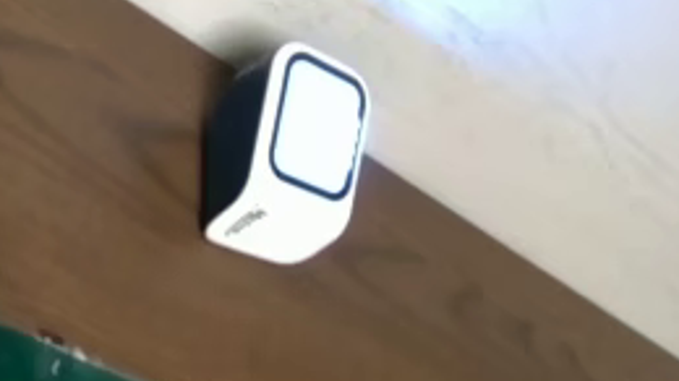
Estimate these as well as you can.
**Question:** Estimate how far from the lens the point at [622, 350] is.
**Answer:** Around 36.8 in

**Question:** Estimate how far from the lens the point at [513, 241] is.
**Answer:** Around 32.9 in

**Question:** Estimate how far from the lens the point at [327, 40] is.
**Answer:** Around 24.6 in

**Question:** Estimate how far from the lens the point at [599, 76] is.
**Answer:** Around 25.9 in

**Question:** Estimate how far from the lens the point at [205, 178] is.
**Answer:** Around 22.7 in

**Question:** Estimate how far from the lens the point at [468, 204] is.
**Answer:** Around 31.1 in

